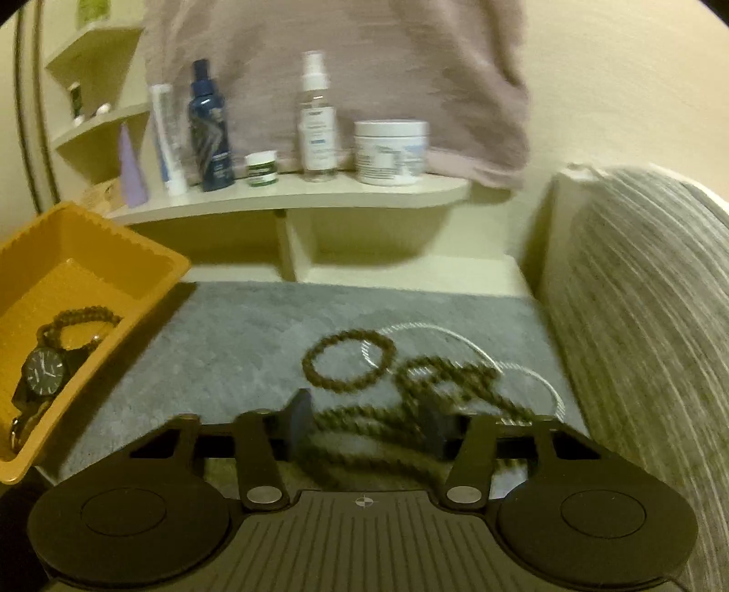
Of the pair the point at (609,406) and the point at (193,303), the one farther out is the point at (193,303).
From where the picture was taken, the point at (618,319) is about 0.166 meters away.
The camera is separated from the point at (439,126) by 0.283 meters.
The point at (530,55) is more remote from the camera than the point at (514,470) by 0.097 meters.
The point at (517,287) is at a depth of 0.317 meters.
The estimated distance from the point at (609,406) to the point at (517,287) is 0.182 meters.
